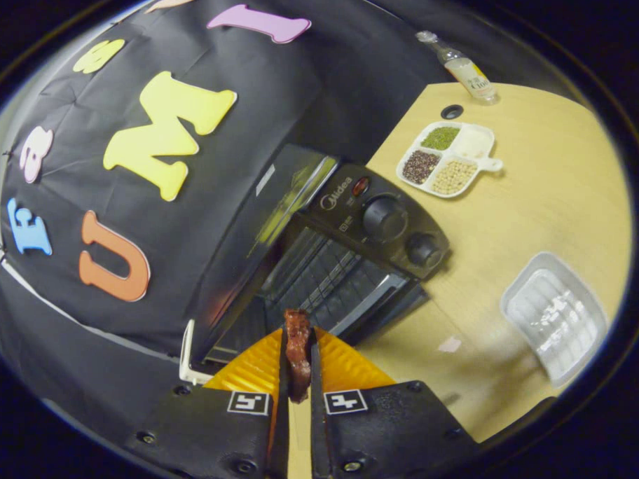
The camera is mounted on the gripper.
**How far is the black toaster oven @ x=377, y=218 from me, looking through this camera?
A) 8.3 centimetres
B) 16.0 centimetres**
B

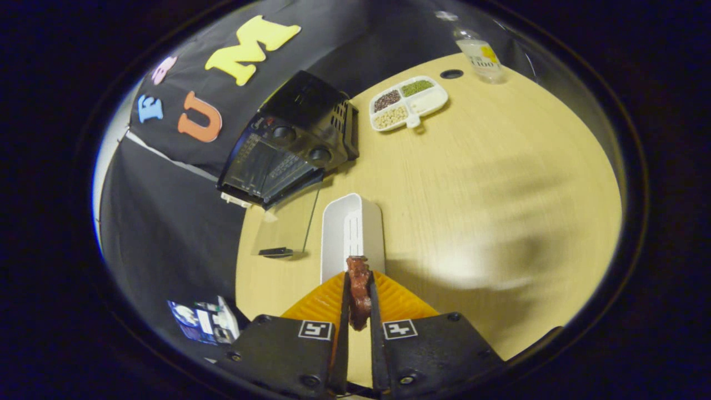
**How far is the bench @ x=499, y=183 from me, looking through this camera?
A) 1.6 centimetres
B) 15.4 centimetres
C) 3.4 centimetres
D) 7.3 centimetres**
B

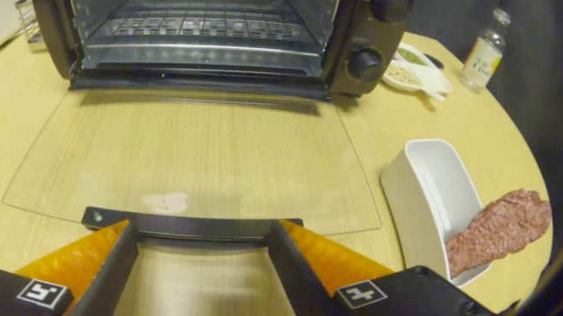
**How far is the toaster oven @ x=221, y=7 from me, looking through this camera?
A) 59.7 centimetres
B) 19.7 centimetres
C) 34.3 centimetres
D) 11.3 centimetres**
C

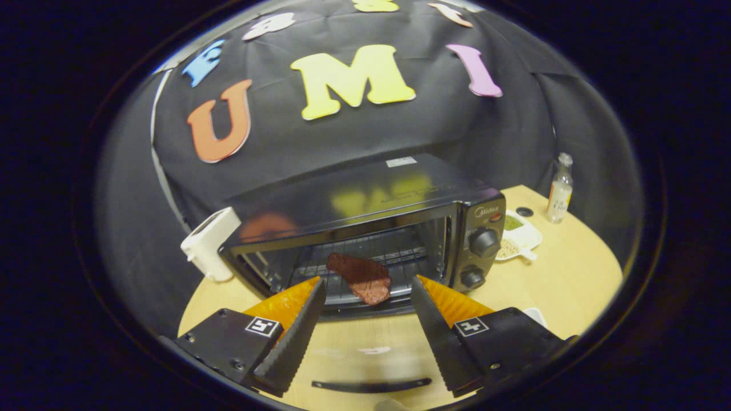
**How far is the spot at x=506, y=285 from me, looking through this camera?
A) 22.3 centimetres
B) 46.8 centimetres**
A

